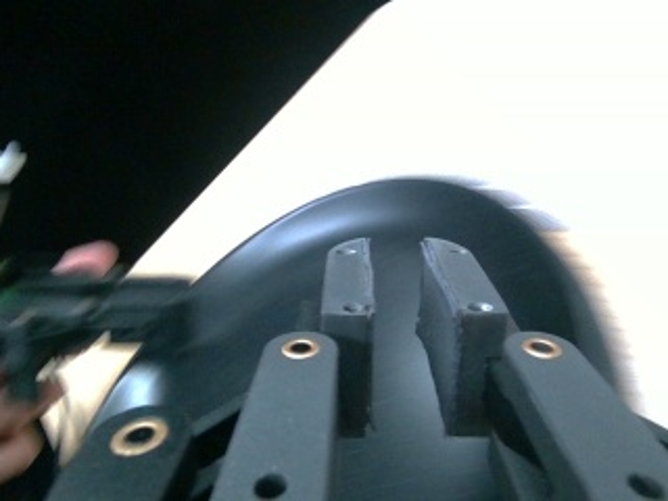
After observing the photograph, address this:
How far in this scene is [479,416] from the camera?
7.3 centimetres

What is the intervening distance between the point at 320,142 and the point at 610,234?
277mm

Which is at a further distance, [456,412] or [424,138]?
[424,138]

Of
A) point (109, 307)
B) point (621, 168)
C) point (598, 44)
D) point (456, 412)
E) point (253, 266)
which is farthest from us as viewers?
point (598, 44)

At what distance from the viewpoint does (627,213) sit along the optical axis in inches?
7.19

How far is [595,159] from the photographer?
0.212m

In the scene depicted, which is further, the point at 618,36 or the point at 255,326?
the point at 618,36

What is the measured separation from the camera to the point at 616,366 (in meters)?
0.124

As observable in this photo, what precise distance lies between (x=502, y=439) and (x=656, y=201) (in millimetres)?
164

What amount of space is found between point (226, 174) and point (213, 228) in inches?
3.91

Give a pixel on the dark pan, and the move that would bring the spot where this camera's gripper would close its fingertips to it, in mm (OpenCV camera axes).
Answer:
[408,209], offset (22, -27, 113)

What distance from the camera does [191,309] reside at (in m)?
0.237

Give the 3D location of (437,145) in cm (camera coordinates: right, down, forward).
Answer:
(6.9, -7.1, 30.0)

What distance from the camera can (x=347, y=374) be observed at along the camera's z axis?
2.94 inches

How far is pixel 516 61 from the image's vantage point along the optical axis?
31.3 cm

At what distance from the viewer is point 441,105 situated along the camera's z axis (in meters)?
0.332

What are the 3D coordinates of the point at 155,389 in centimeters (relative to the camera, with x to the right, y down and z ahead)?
(-8.7, 6.8, 22.6)

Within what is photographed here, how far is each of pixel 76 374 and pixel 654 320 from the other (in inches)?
15.75
